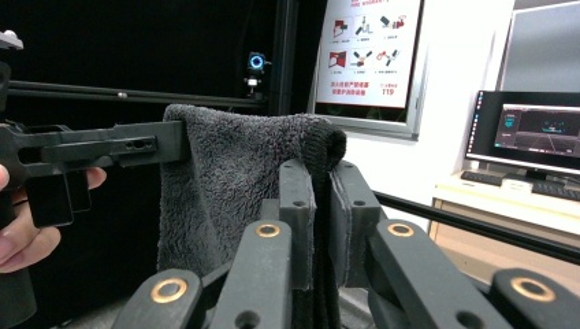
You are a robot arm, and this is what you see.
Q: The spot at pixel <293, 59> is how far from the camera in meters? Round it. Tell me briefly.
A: The camera is 1.4 m from the spot at pixel <293, 59>.
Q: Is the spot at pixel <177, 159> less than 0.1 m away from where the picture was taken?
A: no
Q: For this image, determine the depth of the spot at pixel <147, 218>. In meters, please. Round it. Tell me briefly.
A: Looks like 1.3 m.
